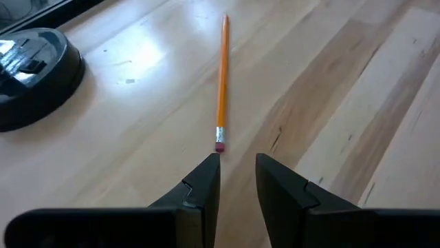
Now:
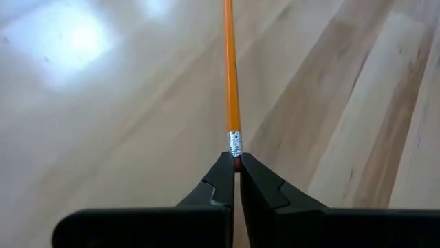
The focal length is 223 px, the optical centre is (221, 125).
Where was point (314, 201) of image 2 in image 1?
on the gripper
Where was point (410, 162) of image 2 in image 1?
[407, 130]
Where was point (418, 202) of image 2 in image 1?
[409, 160]
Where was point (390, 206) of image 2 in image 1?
[381, 161]
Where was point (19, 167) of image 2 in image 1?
[114, 125]
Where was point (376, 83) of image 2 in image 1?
[384, 69]
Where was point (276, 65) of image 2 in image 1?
[294, 58]
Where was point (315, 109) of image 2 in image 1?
[324, 90]
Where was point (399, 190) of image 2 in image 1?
[392, 151]
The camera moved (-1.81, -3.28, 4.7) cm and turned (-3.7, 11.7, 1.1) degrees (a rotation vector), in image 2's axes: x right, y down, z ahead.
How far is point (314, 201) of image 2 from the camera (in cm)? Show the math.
Match in image 1: it moves with the camera, so can't triangulate
Depth ≈ 6.2 cm
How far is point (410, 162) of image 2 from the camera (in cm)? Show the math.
Match in image 1: (407, 130)
Lens distortion: small
Corrected for the turn = (407, 130) rotated by (3.7, -11.7, -1.1) degrees = (340, 113)
Shift in x = 340 - 410 = -70 px
Pixels from centre = 340 - 221 = 119 px
Depth = (focal length * move right - pixels from centre * move ahead) / shift = (223 * (-1.81) - 119 * 4.7) / (-70) = (-403.63 - 559.3) / (-70) = -962.93 / (-70) = 13.8 cm
